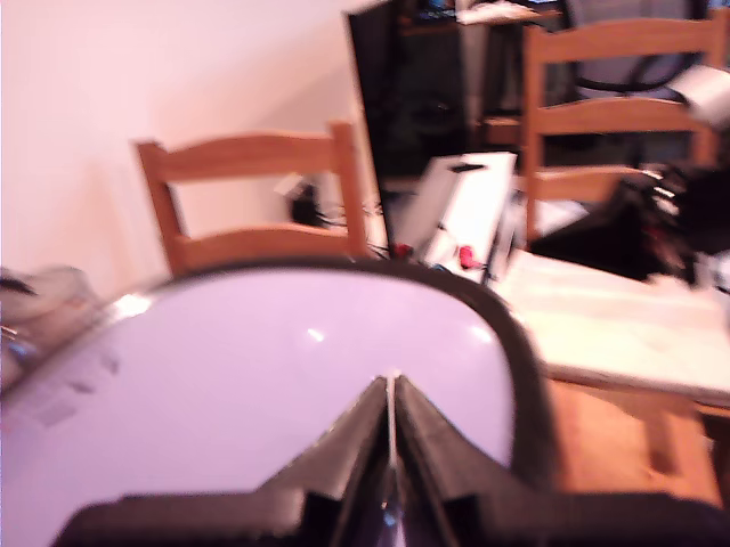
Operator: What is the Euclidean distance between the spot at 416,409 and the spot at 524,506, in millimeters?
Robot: Estimated: 55mm.
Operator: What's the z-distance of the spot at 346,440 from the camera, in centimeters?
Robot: 9.6cm, roughly.
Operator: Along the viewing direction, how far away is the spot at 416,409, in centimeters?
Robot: The spot at 416,409 sits about 11.0cm away.
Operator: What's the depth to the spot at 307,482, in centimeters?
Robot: The spot at 307,482 sits about 8.2cm away.
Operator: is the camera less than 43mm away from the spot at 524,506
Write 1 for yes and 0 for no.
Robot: 0
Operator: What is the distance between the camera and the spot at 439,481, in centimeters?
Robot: Roughly 8.2cm.
